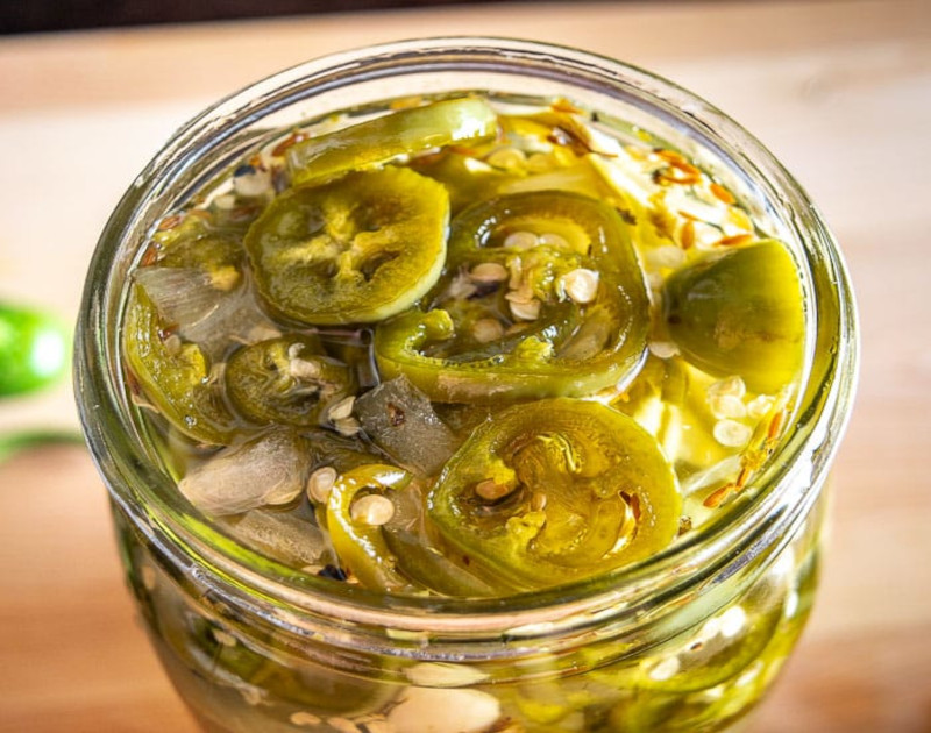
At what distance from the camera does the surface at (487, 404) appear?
20.2 centimeters.
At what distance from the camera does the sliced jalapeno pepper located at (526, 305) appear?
21.1 centimeters.
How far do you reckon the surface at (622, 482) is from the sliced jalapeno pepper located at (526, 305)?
2.7 centimeters.
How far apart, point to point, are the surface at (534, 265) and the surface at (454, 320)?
1.0 centimeters.
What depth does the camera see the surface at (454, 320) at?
21.1 centimeters.
